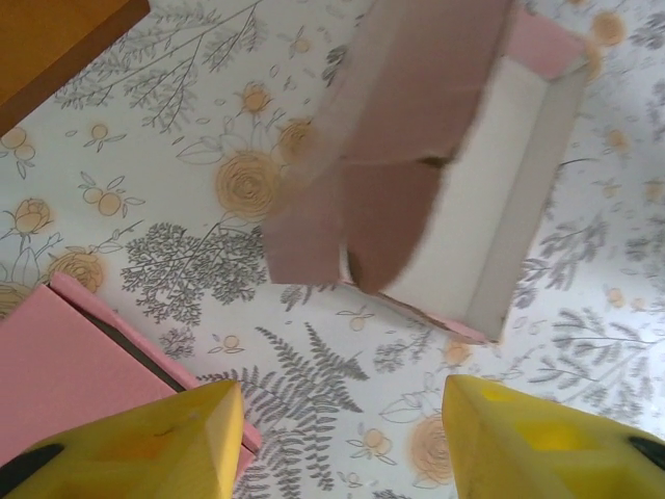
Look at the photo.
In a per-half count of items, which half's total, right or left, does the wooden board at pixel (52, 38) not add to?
Right.
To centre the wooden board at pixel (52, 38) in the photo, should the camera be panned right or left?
Left.
